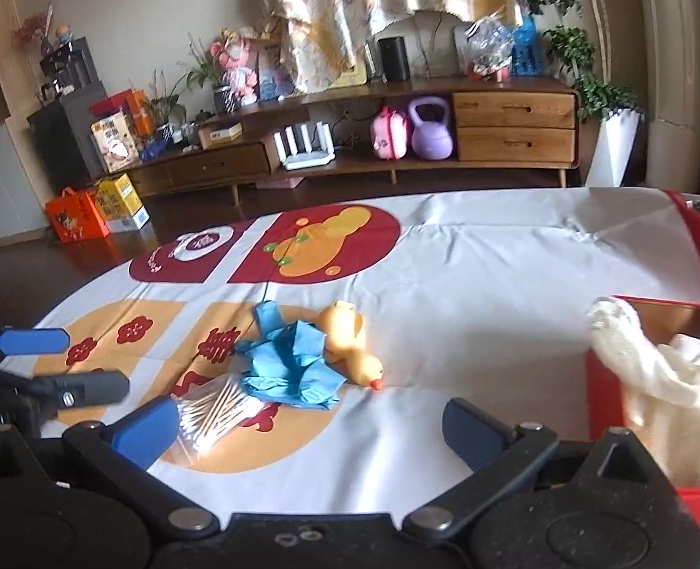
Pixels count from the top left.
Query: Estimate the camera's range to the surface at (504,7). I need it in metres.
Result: About 1.27 meters
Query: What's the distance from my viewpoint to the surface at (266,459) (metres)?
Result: About 0.29 meters
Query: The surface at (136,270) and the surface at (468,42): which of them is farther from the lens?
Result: The surface at (468,42)
